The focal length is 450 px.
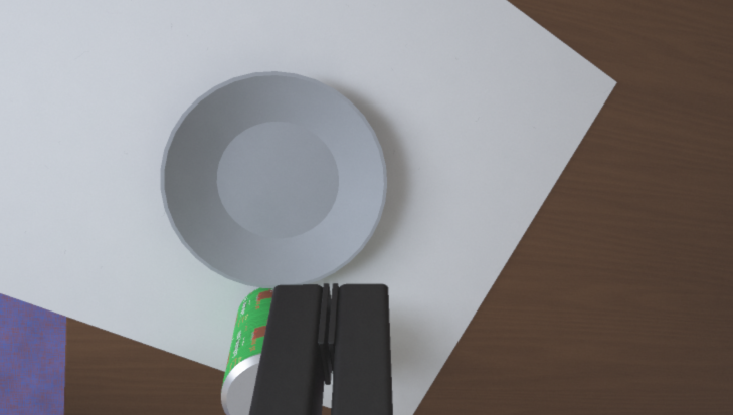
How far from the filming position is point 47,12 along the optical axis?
0.343 metres

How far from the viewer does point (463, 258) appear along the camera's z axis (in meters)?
0.455

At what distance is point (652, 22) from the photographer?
16.91 inches

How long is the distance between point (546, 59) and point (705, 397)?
0.490 meters

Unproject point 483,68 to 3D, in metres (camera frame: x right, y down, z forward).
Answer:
(0.107, -0.127, 0.410)

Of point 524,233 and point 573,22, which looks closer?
point 573,22

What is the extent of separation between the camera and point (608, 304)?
50.4 cm

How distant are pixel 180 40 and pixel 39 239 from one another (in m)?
0.202

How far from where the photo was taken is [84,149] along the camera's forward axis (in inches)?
14.58

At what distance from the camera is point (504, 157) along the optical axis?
43.6cm

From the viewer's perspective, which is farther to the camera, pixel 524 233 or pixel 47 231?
pixel 524 233

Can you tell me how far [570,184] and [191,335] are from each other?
400 millimetres

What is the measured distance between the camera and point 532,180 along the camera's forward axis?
0.447m

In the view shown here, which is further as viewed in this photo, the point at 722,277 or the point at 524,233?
the point at 722,277

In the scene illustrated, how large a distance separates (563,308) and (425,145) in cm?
24.8

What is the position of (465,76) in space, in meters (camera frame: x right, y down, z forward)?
(0.090, -0.119, 0.409)

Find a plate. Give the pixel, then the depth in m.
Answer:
(273, 180), 0.399 m

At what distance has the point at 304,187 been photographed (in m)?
0.405
